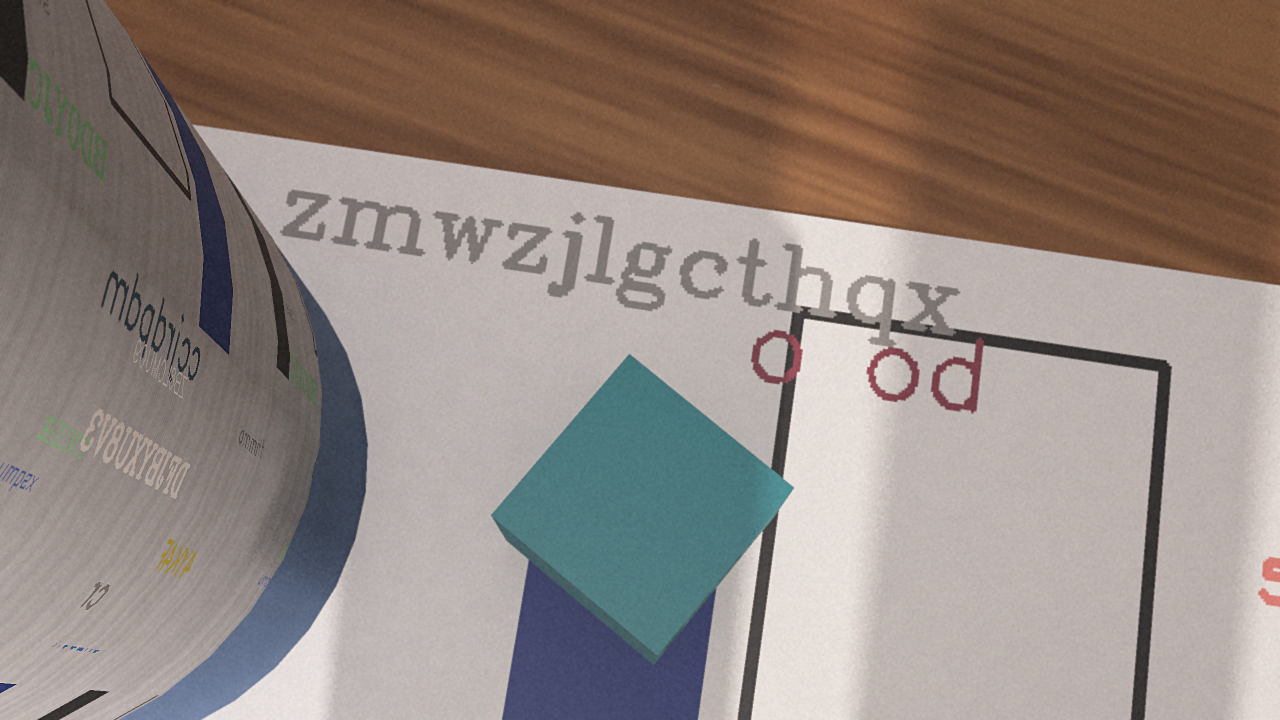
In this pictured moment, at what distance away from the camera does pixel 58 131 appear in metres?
0.114

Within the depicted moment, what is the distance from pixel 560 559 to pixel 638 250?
6.2 centimetres

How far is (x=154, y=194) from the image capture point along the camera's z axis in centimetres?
13.7

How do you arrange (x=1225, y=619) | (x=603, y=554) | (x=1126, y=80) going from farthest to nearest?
(x=1126, y=80), (x=1225, y=619), (x=603, y=554)

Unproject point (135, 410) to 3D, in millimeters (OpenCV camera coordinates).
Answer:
(-44, 4, 138)

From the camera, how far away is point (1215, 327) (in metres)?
0.258

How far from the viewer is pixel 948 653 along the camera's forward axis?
246 mm

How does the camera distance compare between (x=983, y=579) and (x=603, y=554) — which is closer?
(x=603, y=554)

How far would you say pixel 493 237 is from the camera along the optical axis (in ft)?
0.853

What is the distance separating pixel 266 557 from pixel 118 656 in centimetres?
2.9

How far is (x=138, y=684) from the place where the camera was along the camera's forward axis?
190mm

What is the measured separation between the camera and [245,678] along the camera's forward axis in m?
0.234

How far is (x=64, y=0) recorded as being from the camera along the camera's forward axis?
0.120 metres

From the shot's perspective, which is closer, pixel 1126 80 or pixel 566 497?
pixel 566 497

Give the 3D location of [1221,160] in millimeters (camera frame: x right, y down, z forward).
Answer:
(97, -33, 265)

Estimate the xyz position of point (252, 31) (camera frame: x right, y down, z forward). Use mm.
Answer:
(-65, -55, 269)

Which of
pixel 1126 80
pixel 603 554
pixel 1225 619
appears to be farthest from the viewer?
pixel 1126 80

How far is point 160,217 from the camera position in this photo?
0.139m

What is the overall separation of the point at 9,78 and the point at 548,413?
6.05 inches

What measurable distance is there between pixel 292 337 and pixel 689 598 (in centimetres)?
6.4
